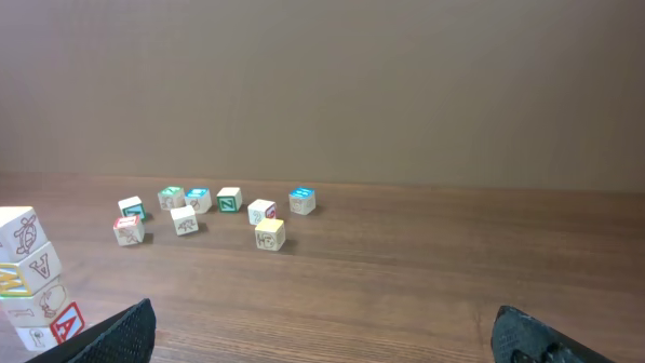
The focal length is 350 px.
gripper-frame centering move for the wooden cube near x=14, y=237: 0.222m to the left; 0.060m down
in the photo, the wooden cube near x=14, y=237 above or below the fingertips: above
